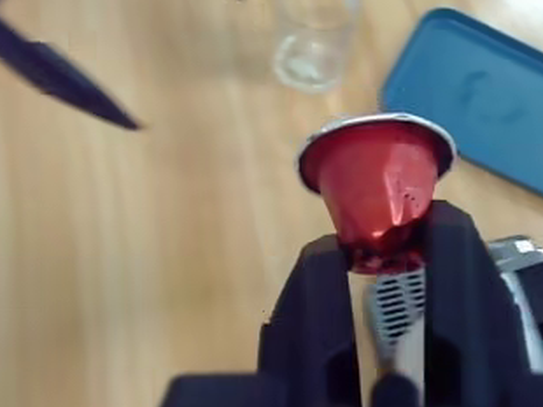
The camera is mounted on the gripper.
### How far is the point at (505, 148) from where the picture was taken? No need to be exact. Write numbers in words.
forty-nine centimetres

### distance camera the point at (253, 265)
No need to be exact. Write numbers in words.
forty-three centimetres

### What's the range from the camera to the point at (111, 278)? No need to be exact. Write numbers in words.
forty-three centimetres

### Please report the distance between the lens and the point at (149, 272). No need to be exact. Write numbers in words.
forty-three centimetres

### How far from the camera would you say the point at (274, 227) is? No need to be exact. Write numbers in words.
forty-five centimetres

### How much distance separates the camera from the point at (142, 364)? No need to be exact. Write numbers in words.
forty centimetres

